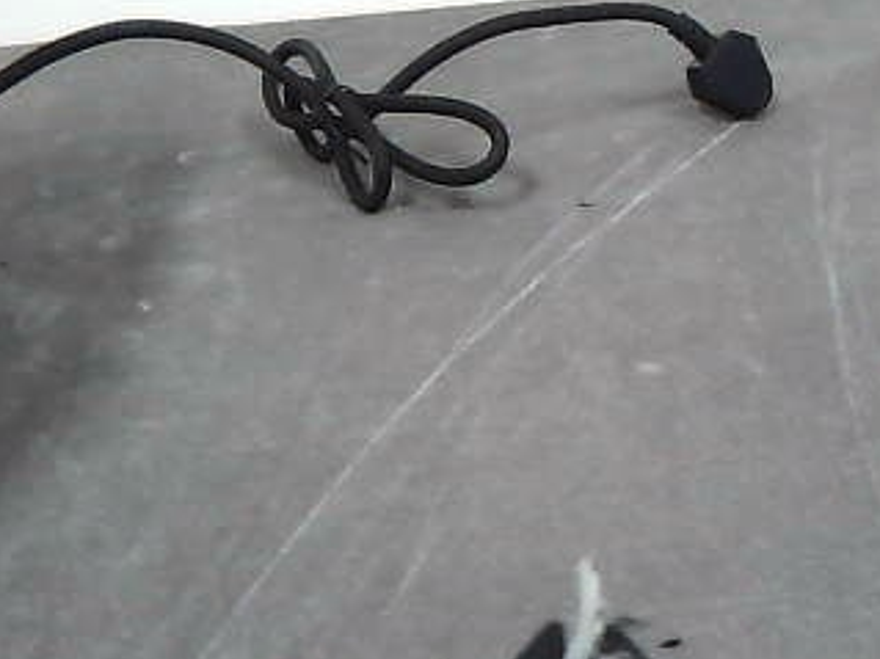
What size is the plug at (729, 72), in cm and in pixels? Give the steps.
Actual size ≈ 3.4 cm
Edge pixels: (706, 49), (762, 106)
Apparent size = √((762 − 706)² + (106 − 49)²) = 80 px
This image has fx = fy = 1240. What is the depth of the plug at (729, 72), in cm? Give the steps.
Depth = focal length × actual size ÷ apparent size = 1240 × 3.4 ÷ 80 = 52.7 cm
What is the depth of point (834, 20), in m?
0.64
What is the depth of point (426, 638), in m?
0.29
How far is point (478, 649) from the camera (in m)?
0.29
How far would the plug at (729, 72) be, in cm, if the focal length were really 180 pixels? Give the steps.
Depth = focal length × actual size ÷ apparent size = 180 × 3.4 ÷ 80 = 7.7 cm
